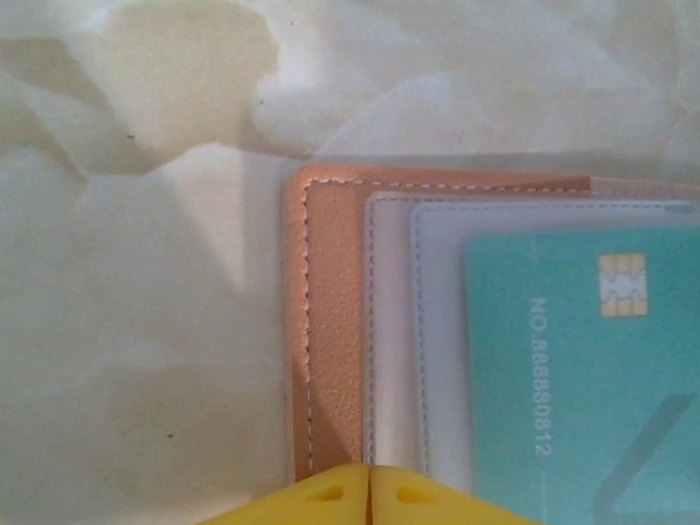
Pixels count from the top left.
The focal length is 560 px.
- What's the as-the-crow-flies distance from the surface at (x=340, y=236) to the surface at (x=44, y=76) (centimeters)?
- 4.9 cm
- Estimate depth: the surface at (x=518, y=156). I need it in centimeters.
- 11.2 cm
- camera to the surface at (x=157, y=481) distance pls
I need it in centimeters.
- 8.5 cm
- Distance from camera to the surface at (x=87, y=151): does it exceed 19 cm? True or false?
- False
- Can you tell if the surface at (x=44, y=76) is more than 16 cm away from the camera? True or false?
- False
